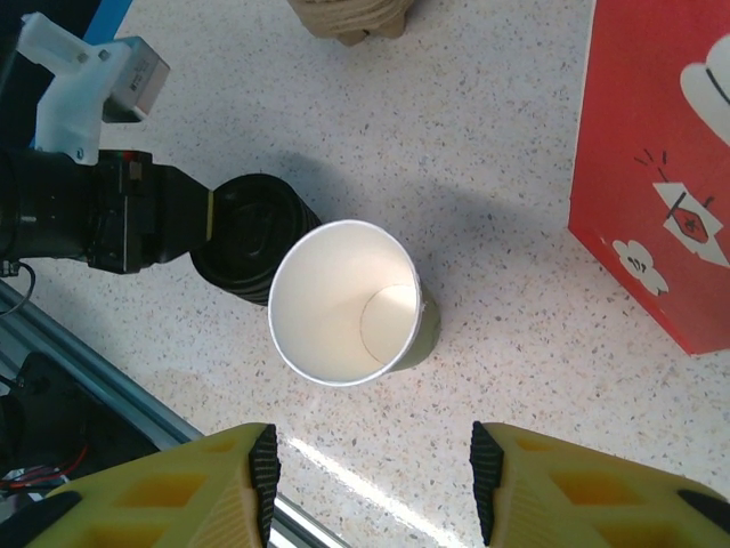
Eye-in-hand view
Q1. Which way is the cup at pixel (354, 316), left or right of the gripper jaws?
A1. For the cup at pixel (354, 316), it's left.

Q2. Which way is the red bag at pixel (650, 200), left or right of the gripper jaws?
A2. For the red bag, it's right.

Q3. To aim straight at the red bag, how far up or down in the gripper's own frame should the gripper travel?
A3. Nudge it 0.022 meters up.

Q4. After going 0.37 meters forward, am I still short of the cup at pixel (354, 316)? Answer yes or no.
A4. no

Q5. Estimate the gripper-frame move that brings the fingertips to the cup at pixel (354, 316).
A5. Move 0.012 meters left, 0.101 meters down and 0.218 meters forward.

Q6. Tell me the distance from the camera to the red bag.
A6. The red bag sits about 0.178 meters away.

